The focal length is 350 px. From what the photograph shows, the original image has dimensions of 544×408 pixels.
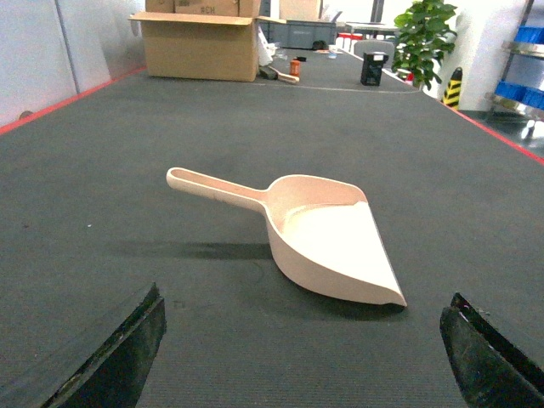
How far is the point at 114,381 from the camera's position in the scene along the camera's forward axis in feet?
0.246

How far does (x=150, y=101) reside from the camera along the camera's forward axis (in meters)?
1.105

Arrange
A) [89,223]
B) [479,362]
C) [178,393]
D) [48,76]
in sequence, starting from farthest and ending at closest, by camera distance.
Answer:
[48,76] > [89,223] > [178,393] > [479,362]

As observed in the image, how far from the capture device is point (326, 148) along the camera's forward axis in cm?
81.6

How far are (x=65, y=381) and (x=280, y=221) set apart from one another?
0.436 metres

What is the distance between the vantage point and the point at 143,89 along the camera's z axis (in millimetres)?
1243

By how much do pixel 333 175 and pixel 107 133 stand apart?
56.2 centimetres

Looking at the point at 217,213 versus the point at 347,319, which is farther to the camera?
the point at 217,213

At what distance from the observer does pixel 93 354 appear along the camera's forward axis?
0.071 meters

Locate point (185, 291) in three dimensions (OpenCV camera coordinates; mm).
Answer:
(-106, 89, 387)

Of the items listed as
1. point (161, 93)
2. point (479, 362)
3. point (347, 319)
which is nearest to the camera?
point (479, 362)

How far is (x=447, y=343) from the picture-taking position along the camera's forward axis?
0.332 ft

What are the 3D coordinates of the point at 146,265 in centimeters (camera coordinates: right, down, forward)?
(-16.4, 6.4, 42.1)

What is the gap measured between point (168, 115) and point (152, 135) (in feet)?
0.595

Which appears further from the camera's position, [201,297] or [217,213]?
[217,213]

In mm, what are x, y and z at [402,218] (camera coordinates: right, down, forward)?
(197, 7, 548)

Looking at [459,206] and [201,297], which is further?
[459,206]

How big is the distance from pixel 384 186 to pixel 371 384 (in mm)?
419

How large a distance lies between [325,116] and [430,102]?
0.497 m

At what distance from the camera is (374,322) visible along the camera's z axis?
0.362m

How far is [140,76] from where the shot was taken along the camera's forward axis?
1.443 m

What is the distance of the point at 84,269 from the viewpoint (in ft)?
1.350

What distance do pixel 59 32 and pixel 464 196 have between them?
3.958ft
